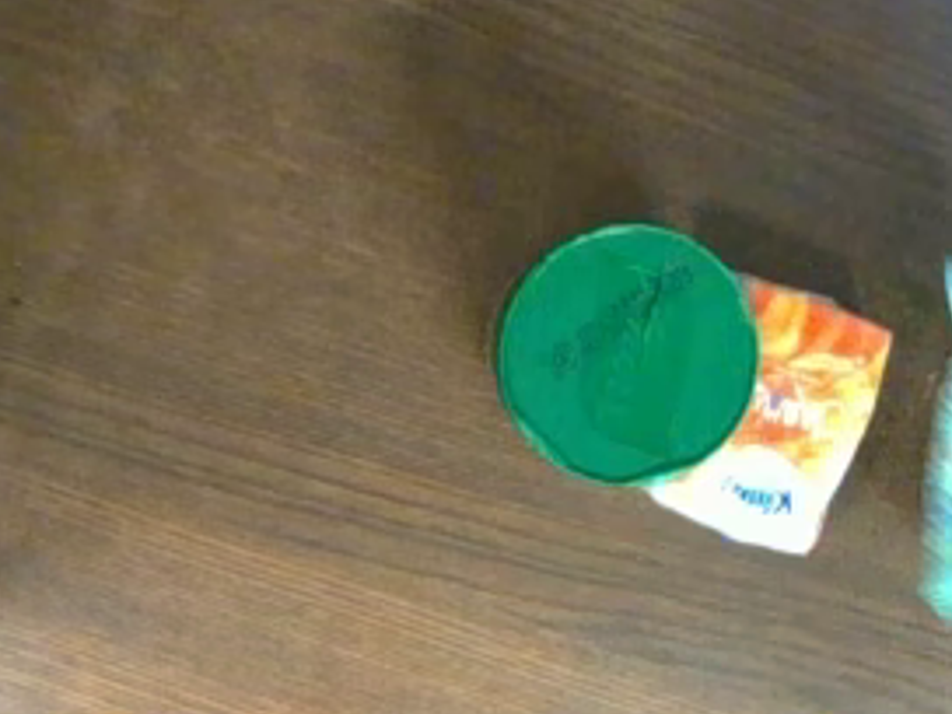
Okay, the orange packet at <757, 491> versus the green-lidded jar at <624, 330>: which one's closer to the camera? green-lidded jar
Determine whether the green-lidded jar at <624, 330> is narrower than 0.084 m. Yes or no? Yes
